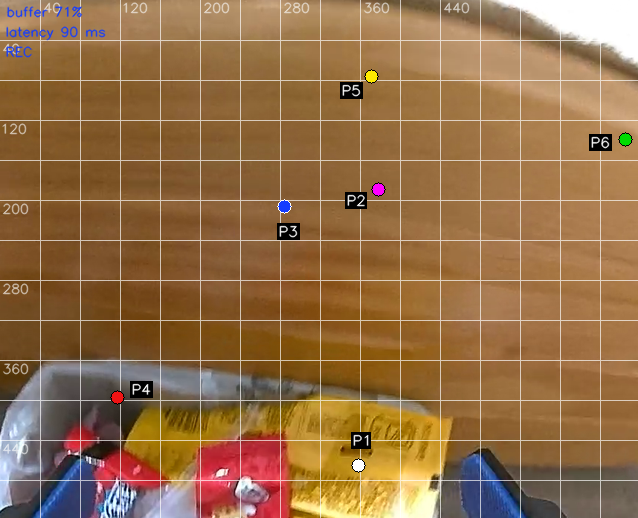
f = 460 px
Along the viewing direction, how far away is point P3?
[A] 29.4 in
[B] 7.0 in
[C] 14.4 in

[B]

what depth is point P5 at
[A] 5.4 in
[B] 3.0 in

[A]

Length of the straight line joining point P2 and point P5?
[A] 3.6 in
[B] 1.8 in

[B]

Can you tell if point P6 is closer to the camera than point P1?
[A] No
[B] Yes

[B]

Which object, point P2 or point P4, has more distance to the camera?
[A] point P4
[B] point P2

[A]

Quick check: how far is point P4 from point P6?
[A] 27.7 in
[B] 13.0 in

[B]

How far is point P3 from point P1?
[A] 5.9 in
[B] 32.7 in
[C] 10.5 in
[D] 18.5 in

[A]

